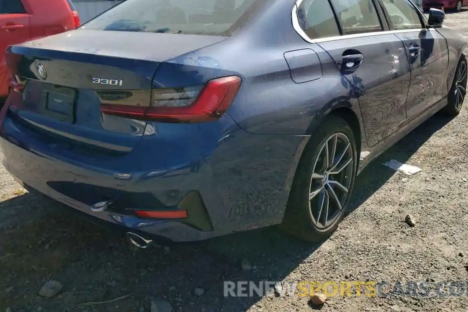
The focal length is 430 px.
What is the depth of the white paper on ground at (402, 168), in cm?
376.8
